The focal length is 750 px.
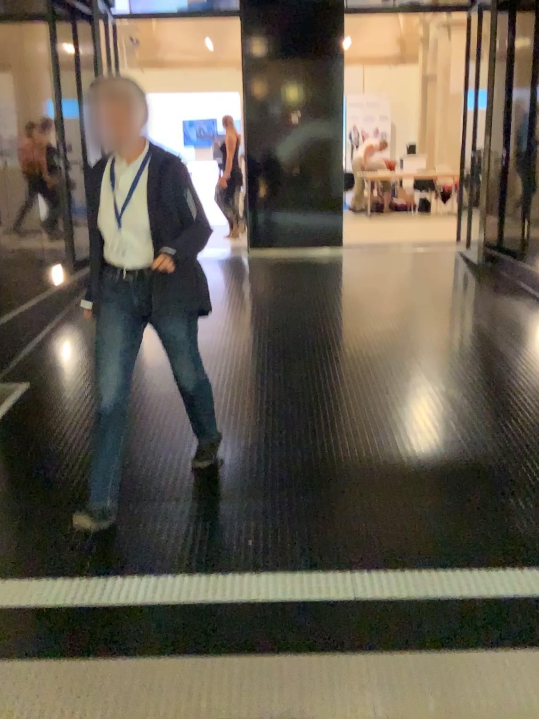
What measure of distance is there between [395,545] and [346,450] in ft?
2.84

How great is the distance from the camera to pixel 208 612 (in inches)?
97.8

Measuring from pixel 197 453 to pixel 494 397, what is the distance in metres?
1.73

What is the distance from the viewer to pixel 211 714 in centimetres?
208

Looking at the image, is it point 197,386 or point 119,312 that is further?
point 197,386

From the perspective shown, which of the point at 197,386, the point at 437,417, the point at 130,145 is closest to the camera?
the point at 130,145

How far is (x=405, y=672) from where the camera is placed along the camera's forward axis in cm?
221

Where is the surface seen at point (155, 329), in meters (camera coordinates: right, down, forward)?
(-0.48, -0.12, 3.17)

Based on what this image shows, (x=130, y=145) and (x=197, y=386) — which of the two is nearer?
(x=130, y=145)

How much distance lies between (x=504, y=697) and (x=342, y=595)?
63cm

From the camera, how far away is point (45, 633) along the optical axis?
244 cm

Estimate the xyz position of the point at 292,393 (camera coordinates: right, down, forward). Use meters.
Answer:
(0.14, 0.20, 4.36)

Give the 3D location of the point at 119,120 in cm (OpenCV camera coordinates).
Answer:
(-56, -90, 286)

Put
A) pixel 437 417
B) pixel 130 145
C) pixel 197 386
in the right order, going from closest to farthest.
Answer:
pixel 130 145 → pixel 197 386 → pixel 437 417

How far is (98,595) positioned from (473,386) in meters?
2.55

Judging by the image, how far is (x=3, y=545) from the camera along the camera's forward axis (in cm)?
302

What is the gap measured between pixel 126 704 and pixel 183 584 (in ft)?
1.81

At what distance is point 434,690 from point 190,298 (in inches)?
65.0

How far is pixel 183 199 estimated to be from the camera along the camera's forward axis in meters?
2.79

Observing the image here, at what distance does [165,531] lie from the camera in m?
3.03

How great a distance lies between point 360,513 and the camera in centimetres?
311

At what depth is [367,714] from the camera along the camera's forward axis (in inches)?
81.1
